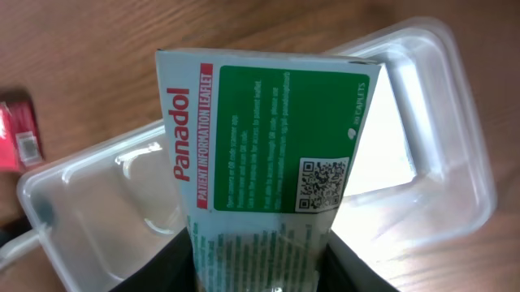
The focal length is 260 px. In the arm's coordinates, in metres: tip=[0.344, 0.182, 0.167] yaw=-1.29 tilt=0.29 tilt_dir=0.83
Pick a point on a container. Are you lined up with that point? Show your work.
Container: at (98, 198)
Spot straight below the gripper: (257, 241)
Gap right in the picture ≈ -0.227 m
Gap up in the picture ≈ -0.074 m (measured parallel to the ground, though from here the point appears above the landing spot)
Picture right, in the arm's axes = (cos(yaw), sin(yaw)) = (cos(-1.29), sin(-1.29)) = (0.277, -0.961)
Picture up, in the arm's axes = (-sin(yaw), cos(yaw)) = (0.961, 0.277)
Move = gap right × picture right + gap up × picture up = -0.227 × (0.277, -0.961) + (-0.074) × (0.961, 0.277) = (-0.134, 0.198) m
Target = tip + move = (0.344, 0.182) + (-0.134, 0.198) = (0.210, 0.380) m
Distance to move = √((-0.134)² + 0.198²) = 0.239 m
Lined up (within 0.02 m)? 0.239 ≥ 0.02, so no
